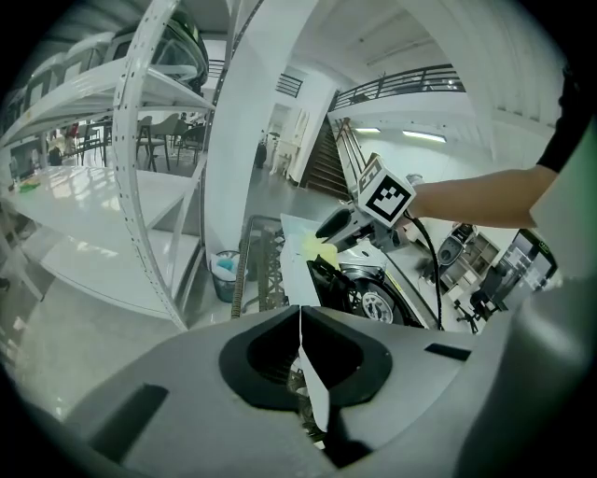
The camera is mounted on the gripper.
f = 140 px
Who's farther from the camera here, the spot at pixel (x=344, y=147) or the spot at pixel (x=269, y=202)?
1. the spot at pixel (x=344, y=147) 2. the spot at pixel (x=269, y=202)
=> 1
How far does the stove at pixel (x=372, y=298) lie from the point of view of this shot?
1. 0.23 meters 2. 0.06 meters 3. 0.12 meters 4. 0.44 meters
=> 1
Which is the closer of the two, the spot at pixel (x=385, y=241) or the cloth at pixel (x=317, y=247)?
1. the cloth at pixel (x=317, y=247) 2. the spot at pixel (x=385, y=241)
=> 2
